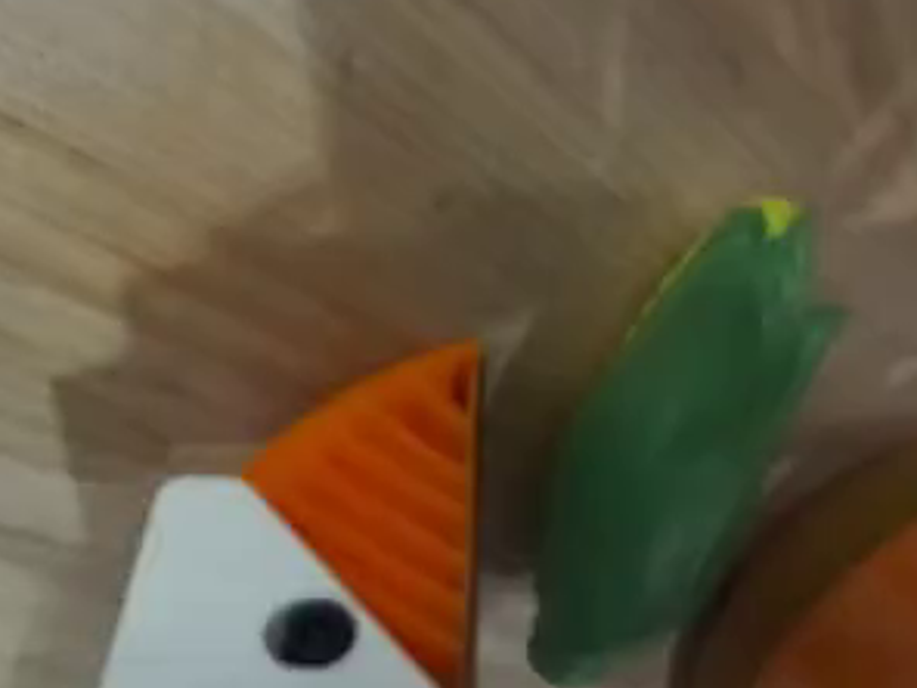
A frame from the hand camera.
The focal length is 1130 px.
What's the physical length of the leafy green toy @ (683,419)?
100 mm

